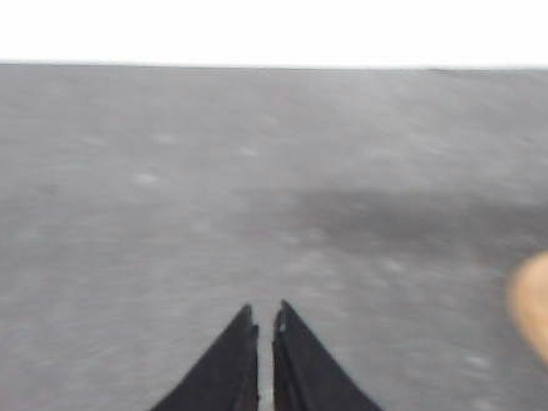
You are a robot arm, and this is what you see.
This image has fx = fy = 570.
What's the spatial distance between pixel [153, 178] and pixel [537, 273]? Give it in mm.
304
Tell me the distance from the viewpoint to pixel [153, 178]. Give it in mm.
483
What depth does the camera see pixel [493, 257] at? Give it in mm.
431
